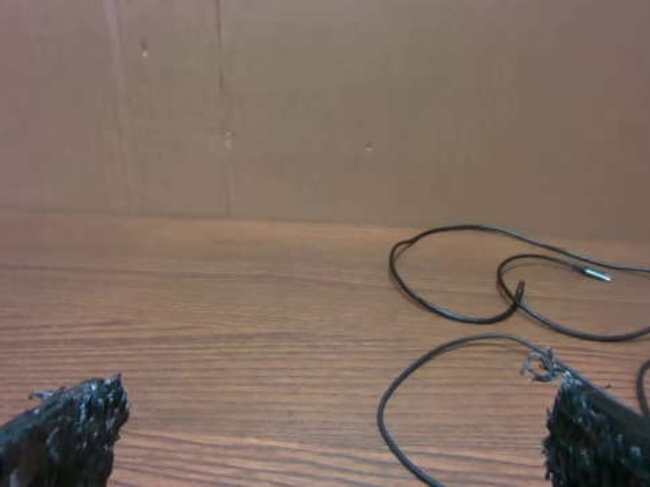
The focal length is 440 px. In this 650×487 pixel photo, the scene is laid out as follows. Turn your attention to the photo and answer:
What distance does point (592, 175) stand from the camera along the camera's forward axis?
57.7cm

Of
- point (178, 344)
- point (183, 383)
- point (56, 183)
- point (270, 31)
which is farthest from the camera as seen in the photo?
point (56, 183)

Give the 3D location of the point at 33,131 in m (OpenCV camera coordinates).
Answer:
(-0.401, -0.154, 0.612)

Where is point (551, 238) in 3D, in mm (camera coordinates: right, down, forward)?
(320, -7, 607)

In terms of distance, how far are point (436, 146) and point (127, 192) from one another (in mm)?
440

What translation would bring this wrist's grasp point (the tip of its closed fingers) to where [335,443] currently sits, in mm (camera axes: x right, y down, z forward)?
(4, 102, 205)

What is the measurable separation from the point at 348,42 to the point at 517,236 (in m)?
0.346

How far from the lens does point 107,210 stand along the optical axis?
2.145 feet

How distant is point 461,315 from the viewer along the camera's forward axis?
43.1cm

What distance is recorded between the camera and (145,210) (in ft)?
2.134

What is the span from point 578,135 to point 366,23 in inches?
12.16

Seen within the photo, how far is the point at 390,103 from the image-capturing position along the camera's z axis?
0.559 m

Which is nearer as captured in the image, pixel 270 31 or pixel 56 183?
pixel 270 31

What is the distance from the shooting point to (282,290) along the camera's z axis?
47.5 centimetres

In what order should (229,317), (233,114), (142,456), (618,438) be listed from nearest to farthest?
(618,438) → (142,456) → (229,317) → (233,114)

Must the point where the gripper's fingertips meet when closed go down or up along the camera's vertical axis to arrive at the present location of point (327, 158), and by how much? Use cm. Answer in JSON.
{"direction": "up", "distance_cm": 14.9}

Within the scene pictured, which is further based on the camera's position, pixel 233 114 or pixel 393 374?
pixel 233 114

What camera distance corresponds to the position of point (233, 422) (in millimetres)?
315

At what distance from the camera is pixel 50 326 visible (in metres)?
0.411

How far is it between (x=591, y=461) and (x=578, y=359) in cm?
35.1

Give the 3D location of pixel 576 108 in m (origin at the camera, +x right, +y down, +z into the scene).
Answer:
(0.319, -0.171, 0.542)

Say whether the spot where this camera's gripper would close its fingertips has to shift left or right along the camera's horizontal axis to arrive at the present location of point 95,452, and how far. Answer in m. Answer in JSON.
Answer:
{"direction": "left", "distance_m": 0.048}

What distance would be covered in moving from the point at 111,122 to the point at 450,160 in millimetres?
459

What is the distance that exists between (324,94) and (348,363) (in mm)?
349

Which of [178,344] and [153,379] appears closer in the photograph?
[153,379]

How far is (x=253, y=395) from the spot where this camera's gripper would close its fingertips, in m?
0.263

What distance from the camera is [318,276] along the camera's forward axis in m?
0.500
